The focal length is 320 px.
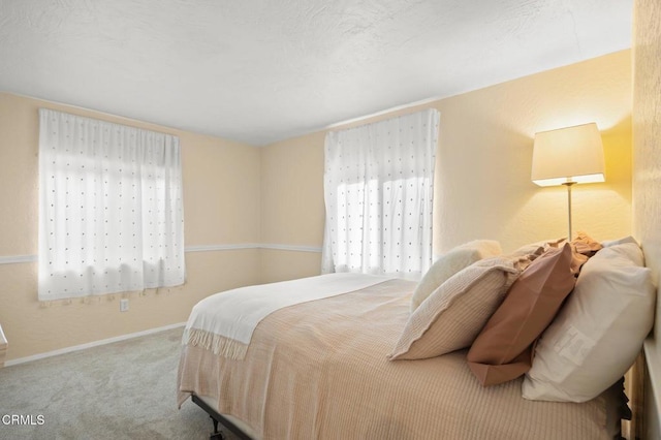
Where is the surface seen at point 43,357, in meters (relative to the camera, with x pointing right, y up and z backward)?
(-2.62, -1.26, -2.94)

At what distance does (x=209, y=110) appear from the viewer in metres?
3.30

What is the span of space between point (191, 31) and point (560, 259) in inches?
87.3

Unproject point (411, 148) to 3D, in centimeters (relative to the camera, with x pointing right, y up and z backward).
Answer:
(80, 71, -317)

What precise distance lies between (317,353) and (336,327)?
18cm

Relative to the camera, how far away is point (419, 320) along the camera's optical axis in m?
1.16

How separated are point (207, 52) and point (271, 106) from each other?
1.07 metres

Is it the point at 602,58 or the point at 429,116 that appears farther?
the point at 429,116

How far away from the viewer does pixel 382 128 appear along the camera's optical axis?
336cm

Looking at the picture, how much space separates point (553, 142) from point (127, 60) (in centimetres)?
296

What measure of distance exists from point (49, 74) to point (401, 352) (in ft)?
10.6

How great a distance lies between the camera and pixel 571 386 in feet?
2.86

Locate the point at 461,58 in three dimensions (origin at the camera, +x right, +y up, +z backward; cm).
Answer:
(94, 116, -232)

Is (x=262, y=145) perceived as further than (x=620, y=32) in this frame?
Yes

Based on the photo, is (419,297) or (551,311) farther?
(419,297)

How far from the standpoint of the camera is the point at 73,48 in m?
2.11

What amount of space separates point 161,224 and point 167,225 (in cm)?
7

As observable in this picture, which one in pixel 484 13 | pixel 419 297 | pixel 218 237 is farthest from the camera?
pixel 218 237

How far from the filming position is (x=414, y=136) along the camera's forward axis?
3.14 metres

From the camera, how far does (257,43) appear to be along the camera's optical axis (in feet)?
6.89

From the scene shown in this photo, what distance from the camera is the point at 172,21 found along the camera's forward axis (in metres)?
1.85

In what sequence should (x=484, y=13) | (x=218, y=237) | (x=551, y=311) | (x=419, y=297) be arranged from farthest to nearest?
(x=218, y=237) > (x=484, y=13) > (x=419, y=297) > (x=551, y=311)

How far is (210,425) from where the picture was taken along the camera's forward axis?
1962 mm
